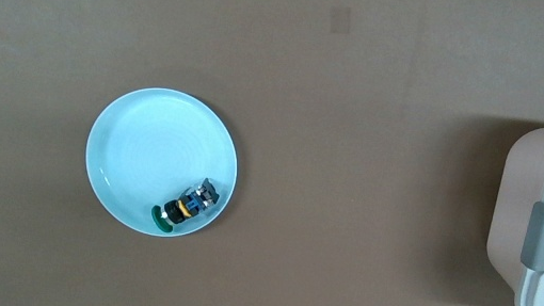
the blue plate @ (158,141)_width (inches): 7
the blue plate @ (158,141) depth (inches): 20
